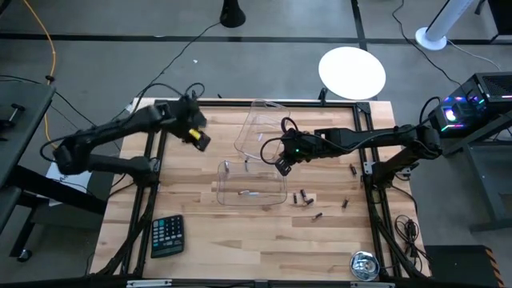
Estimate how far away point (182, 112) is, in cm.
77.8
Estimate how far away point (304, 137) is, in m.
0.688
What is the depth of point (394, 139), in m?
0.652
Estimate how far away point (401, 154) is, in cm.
79.2
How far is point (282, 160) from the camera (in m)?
0.798
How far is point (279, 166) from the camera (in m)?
0.791
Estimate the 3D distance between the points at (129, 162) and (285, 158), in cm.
53.6
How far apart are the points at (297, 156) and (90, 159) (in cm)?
61.9
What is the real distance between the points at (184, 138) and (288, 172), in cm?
36.4
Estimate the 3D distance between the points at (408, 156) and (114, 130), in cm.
84.5
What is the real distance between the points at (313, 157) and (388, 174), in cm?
31.4
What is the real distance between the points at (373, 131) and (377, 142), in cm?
3.1
